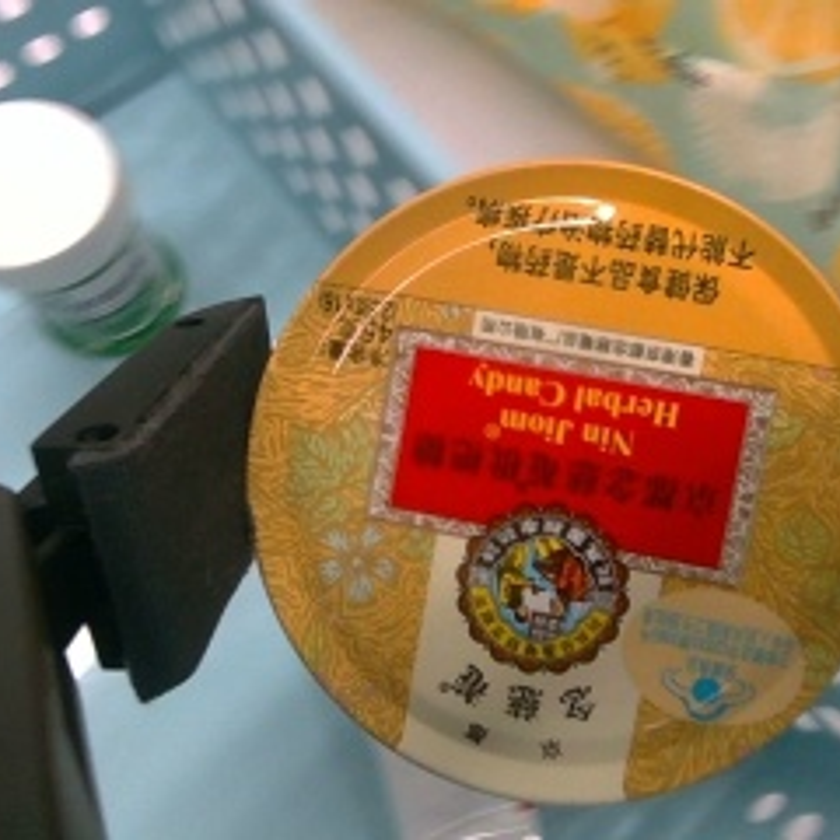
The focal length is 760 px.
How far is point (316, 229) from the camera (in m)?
0.219
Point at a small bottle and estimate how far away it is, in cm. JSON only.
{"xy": [19, 190], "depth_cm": 15.8}
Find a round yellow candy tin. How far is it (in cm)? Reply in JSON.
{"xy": [575, 460], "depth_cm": 7.4}
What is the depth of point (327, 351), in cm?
7.6
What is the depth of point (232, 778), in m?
0.183
